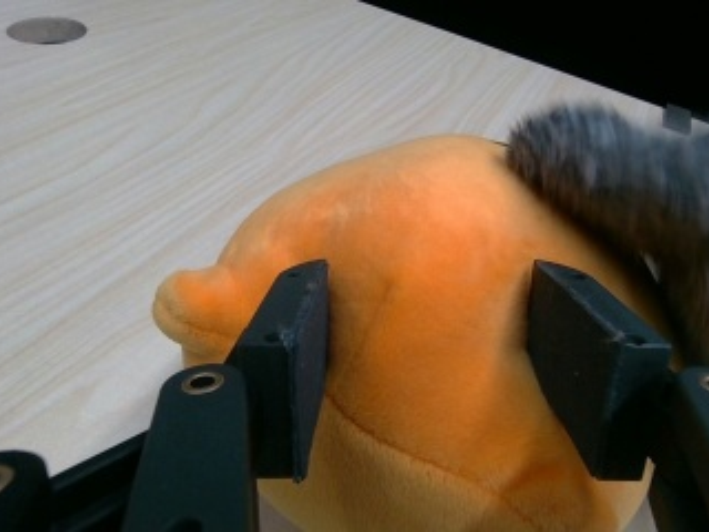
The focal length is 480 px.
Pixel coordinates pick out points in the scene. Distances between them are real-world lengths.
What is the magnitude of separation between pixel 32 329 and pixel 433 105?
27.6 cm

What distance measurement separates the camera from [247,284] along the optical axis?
0.355 ft

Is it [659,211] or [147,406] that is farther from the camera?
[147,406]

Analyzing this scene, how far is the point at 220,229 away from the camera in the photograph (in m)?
0.237

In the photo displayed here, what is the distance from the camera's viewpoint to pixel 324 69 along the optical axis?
0.367 metres

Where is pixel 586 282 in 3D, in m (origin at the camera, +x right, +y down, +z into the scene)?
(0.042, 0.003, 0.083)

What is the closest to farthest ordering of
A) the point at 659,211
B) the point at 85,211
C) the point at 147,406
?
the point at 659,211, the point at 147,406, the point at 85,211

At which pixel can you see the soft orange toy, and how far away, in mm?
(428,242), 96 mm

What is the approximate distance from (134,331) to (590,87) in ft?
1.309

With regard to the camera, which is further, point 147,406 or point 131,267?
point 131,267

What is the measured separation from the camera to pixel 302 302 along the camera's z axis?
83 millimetres

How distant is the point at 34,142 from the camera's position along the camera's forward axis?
27.1 cm

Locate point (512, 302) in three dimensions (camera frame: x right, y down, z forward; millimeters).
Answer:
(32, 7, 94)

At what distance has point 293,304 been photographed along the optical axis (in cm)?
8.2

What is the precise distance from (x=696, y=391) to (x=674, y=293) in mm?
35

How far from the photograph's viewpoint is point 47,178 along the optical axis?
0.252 m

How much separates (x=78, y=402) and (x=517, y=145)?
0.165 m

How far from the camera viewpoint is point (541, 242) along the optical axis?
0.096 metres
